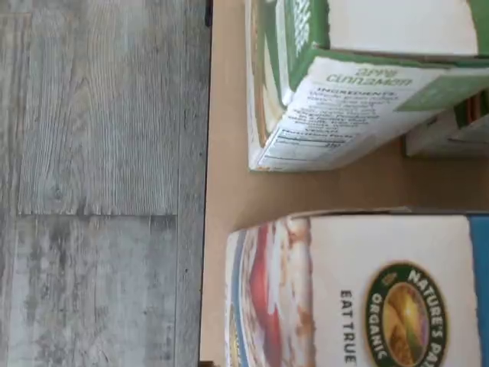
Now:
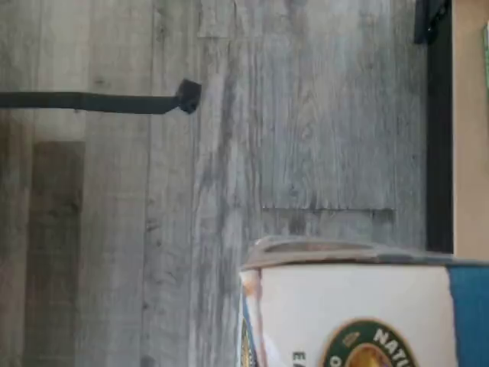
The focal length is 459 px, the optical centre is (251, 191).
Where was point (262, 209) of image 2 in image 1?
[18, 215]
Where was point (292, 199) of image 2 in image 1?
[55, 203]
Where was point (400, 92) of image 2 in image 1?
[189, 80]
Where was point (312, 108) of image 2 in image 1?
[87, 95]
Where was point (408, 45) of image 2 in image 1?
[200, 28]
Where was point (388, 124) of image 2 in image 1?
[174, 116]
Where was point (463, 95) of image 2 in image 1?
[219, 79]
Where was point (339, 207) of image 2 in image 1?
[112, 213]
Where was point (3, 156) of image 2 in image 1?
out of view
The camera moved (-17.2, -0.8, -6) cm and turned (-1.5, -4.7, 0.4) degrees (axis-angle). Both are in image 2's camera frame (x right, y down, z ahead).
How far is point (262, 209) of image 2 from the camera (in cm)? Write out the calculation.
Match in image 1: (18, 215)
Lens distortion: small
With the camera's turn undone = (18, 215) rotated by (1.5, 4.7, -0.4) degrees = (64, 204)
Parallax in x = 64 - 262 = -198 px
Pixels from centre = 64 - 251 = -187 px
Depth = (focal length × move right - pixels from centre × move ahead) / parallax = (459 × (-17.2) - (-187) × (-6)) / (-198) = (-7894.8 - 1122) / (-198) = -9016.8 / (-198) = 45.5 cm
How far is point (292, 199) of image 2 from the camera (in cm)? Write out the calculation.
Match in image 1: (55, 203)
Lens distortion: small
With the camera's turn undone = (55, 203) rotated by (1.5, 4.7, -0.4) degrees = (98, 192)
Parallax in x = 98 - 292 = -194 px
Pixels from centre = 98 - 251 = -153 px
Depth = (focal length × move right - pixels from centre × move ahead) / parallax = (459 × (-17.2) - (-153) × (-6)) / (-194) = (-7894.8 - 918) / (-194) = -8812.8 / (-194) = 45.4 cm
